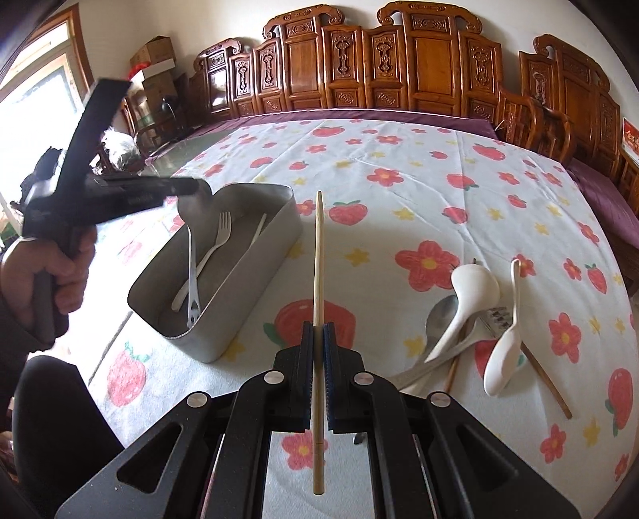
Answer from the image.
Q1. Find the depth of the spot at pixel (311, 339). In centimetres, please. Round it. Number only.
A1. 11

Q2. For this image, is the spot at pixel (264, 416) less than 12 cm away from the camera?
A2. yes

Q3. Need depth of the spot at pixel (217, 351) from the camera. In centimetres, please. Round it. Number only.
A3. 20

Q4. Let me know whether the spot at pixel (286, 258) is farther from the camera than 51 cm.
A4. no

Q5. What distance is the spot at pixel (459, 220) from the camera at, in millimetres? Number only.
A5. 270

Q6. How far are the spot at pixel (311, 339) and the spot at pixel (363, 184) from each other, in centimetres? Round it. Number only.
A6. 30

